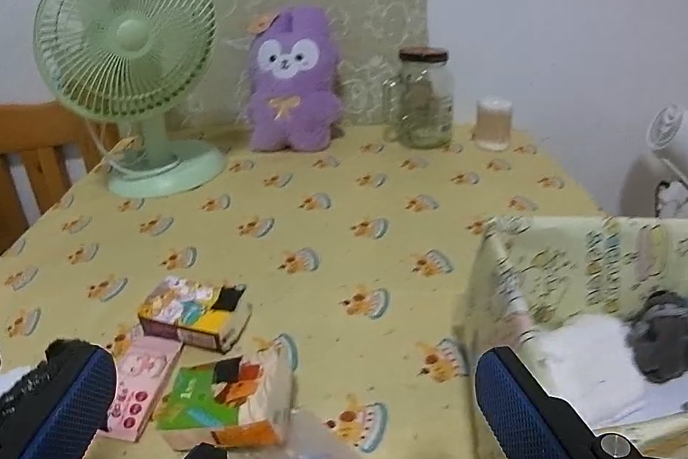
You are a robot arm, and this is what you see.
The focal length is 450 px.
Width of the purple plush toy greater than 2.1 inches? -> Yep
In three-dimensional space, how far apart are the purple plush toy located at [296, 106] and the pale yellow printed fabric box located at [540, 272]? -> 17 inches
